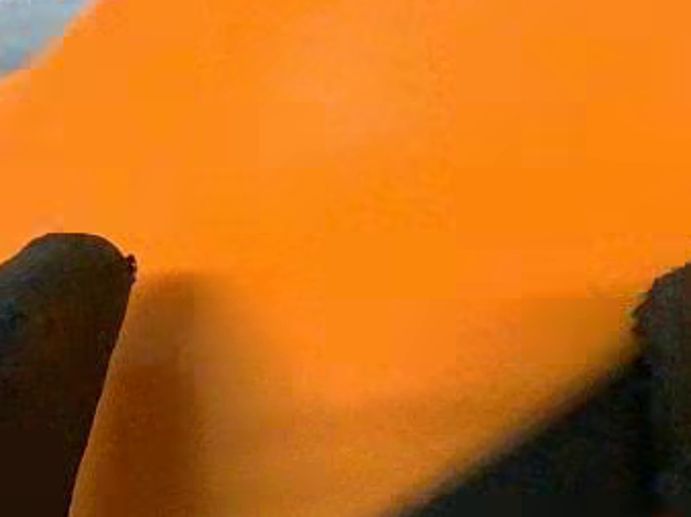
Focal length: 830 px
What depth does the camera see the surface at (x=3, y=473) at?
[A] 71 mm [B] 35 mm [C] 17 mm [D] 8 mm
A

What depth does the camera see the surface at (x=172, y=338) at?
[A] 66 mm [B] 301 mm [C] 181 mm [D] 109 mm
D

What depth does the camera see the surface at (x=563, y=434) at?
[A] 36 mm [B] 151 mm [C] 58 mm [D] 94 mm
D

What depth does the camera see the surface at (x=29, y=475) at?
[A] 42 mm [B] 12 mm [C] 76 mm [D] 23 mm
C

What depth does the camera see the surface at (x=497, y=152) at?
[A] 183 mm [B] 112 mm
B

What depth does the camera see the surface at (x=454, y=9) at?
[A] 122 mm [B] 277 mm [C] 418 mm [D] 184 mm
A

